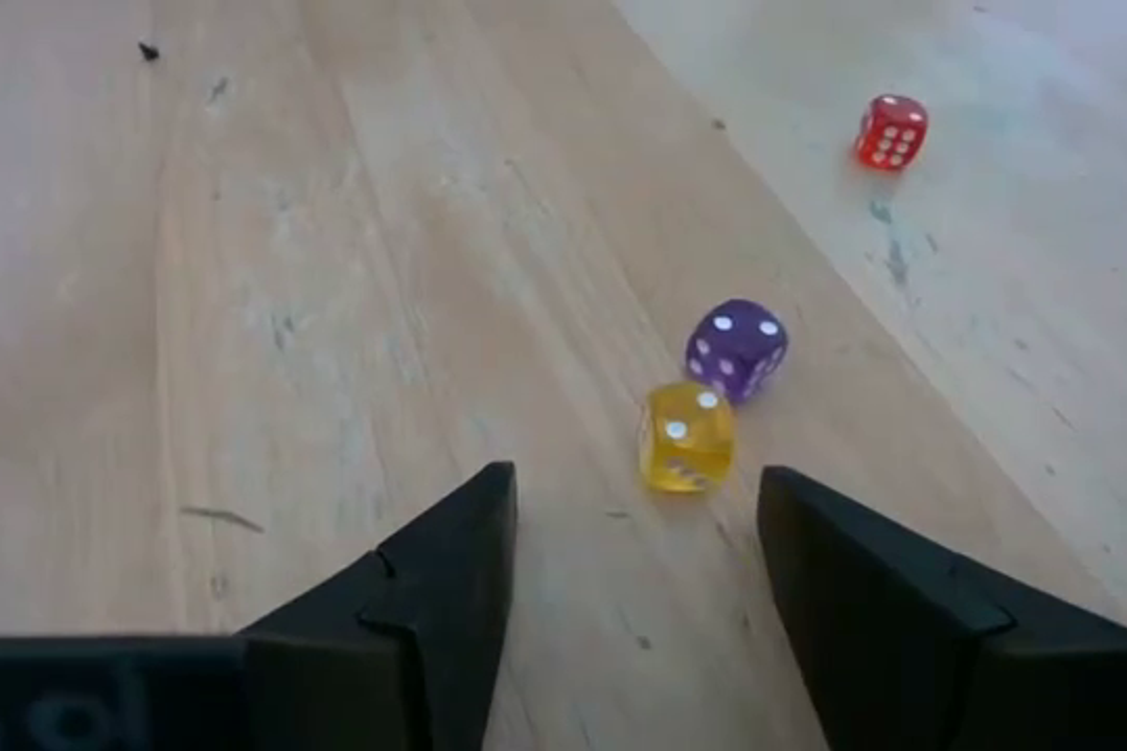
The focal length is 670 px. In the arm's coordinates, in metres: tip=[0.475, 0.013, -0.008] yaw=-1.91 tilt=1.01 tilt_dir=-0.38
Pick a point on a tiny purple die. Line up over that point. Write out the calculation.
Tiny purple die: at (741, 342)
Where the gripper would land: (631, 505)
Offset right in the picture ≈ 0.018 m
Offset up in the picture ≈ 0.024 m
Picture right, in the arm's axes = (cos(yaw), sin(yaw)) = (cos(-1.91), sin(-1.91)) = (-0.333, -0.943)
Picture up, in the arm's axes = (-sin(yaw), cos(yaw)) = (0.943, -0.333)
Move = offset right × picture right + offset up × picture up = 0.018 × (-0.333, -0.943) + 0.024 × (0.943, -0.333) = (0.017, -0.025) m
New position = tip + move = (0.475, 0.013) + (0.017, -0.025) = (0.492, -0.012) m
Length of the move = √(0.017² + (-0.025)²) = 0.030 m
Lined up to begin with (within 0.02 m)? 0.030 ≥ 0.02, so no
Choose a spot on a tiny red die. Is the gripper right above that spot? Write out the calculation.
Tiny red die: at (893, 124)
Where the gripper would land: (631, 505)
Offset right in the picture ≈ 0.068 m
Offset up in the picture ≈ 0.097 m
Picture right, in the arm's axes = (cos(yaw), sin(yaw)) = (cos(-1.91), sin(-1.91)) = (-0.333, -0.943)
Picture up, in the arm's axes = (-sin(yaw), cos(yaw)) = (0.943, -0.333)
Move = offset right × picture right + offset up × picture up = 0.068 × (-0.333, -0.943) + 0.097 × (0.943, -0.333) = (0.069, -0.096) m
New position = tip + move = (0.475, 0.013) + (0.069, -0.096) = (0.544, -0.083) m
Length of the move = √(0.069² + (-0.096)²) = 0.118 m
Lined up (within 0.02 m)? 0.118 ≥ 0.02, so no
